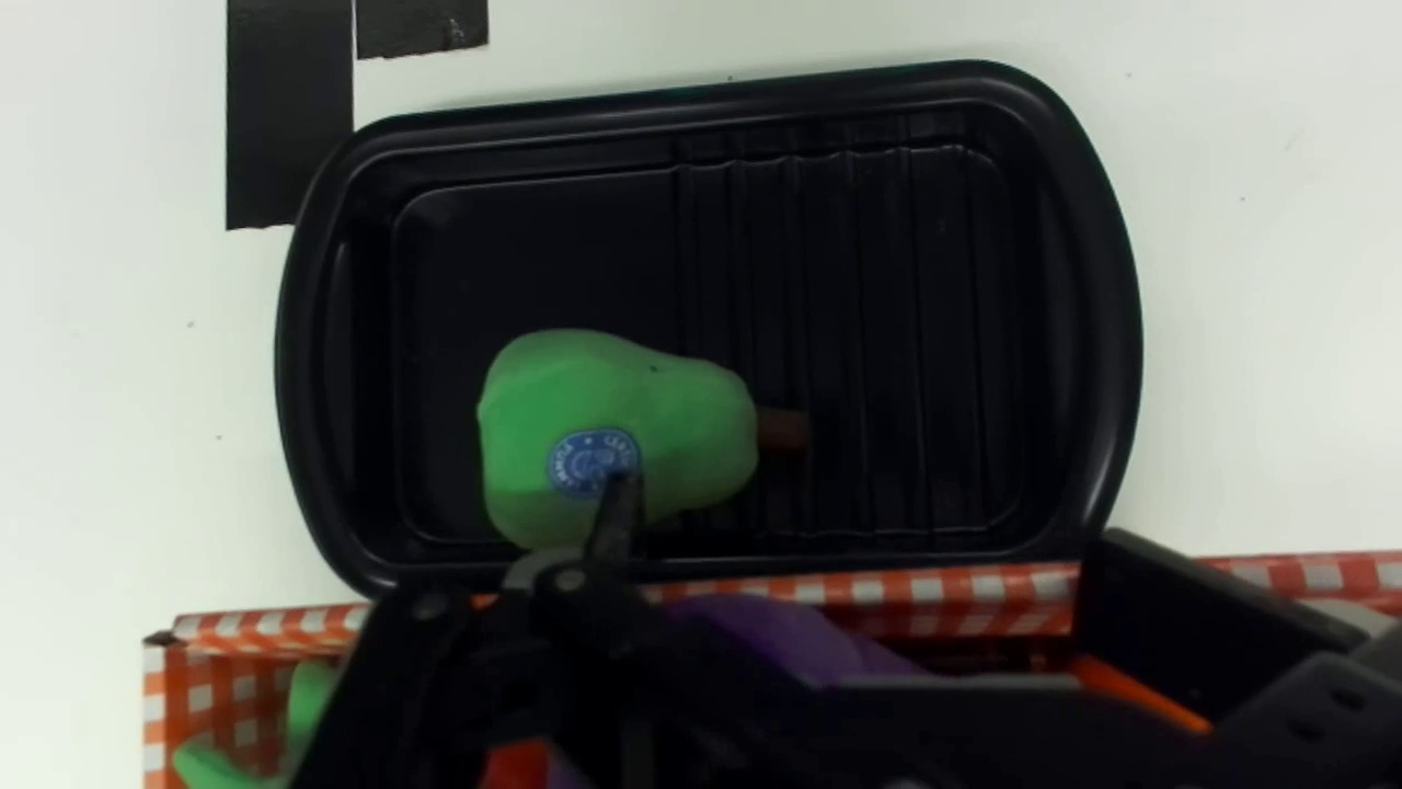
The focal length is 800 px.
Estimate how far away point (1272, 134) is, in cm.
24.7
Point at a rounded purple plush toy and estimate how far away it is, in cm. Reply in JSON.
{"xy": [800, 637], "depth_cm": 14.7}
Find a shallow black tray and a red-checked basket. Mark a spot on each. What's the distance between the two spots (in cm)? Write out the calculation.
Shallow black tray: at (525, 252), depth ≈ 27.5 cm
Red-checked basket: at (975, 589), depth ≈ 14.5 cm
Offset across the image ≈ 13.9 cm
Depth offset = 27.5 - 14.5 = 13.0 cm
Total distance = √(offset across the image² + depth offset²) = √(13.9² + 13.0²) = 19.0 cm
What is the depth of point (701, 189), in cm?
26.7
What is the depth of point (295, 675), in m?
0.191
